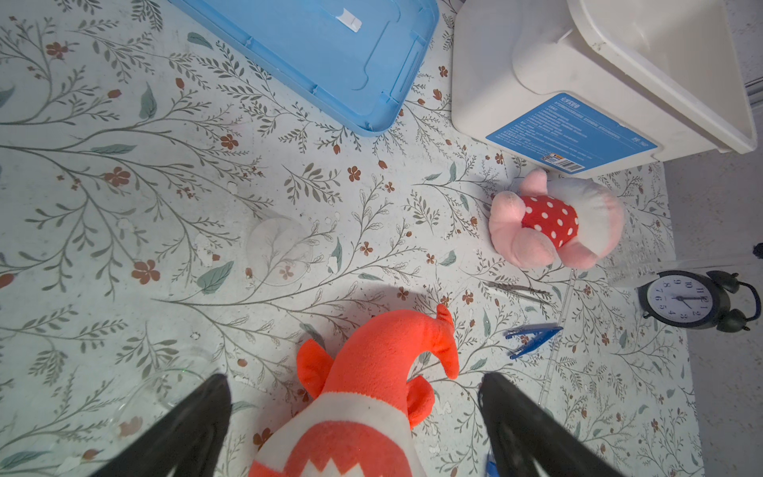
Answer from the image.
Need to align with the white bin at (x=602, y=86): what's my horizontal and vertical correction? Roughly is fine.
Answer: right: 0.24 metres / up: 0.09 metres
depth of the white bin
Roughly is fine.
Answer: 0.26 metres
